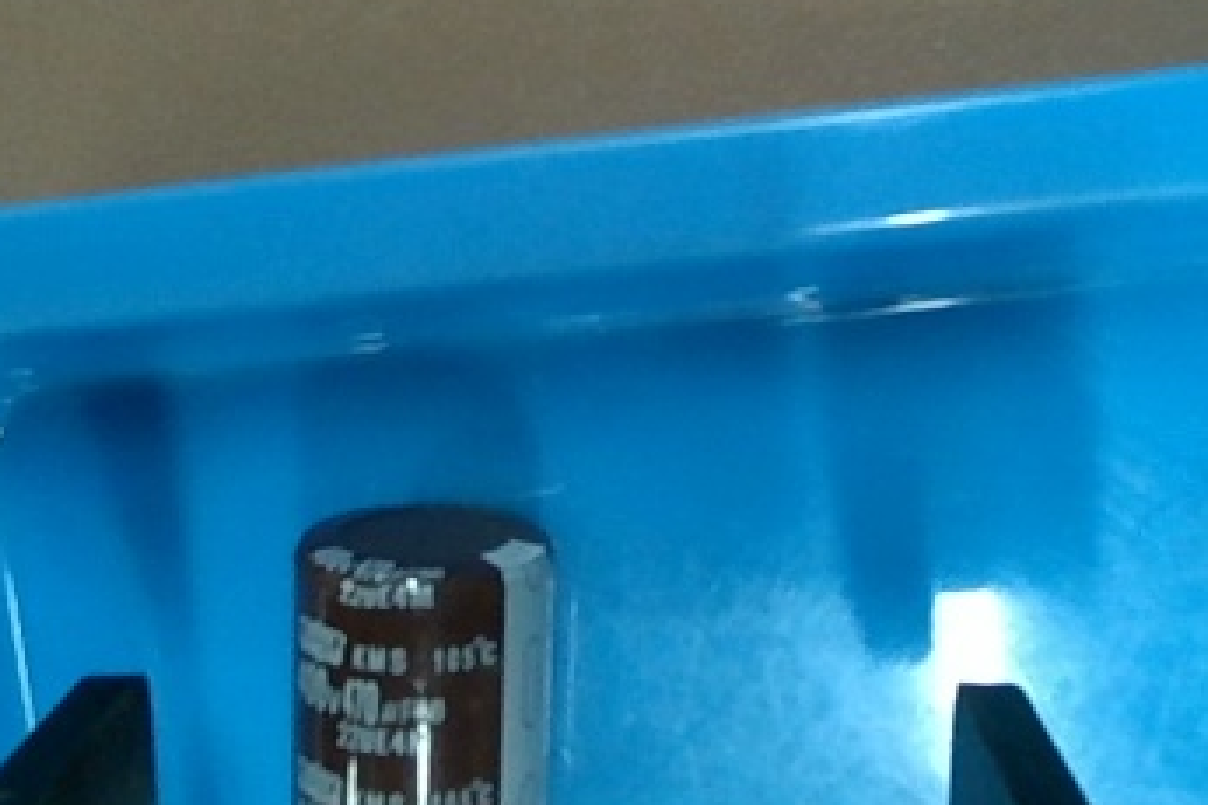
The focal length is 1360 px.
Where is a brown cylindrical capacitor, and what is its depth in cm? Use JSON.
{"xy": [428, 733], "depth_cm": 14.7}
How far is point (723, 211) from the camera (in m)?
0.14
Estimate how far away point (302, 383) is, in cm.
17.2
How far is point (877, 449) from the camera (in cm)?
16.9
